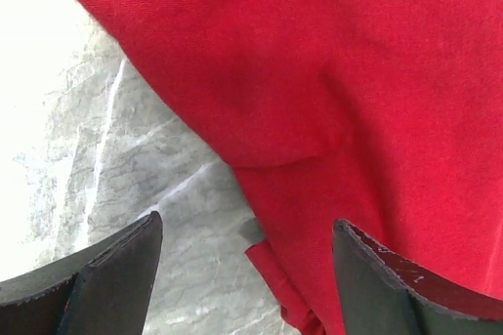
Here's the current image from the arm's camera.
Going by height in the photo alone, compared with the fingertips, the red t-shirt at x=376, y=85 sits higher.
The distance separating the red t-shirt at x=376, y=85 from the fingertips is 9.1 cm.
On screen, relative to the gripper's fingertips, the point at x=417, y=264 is lower.
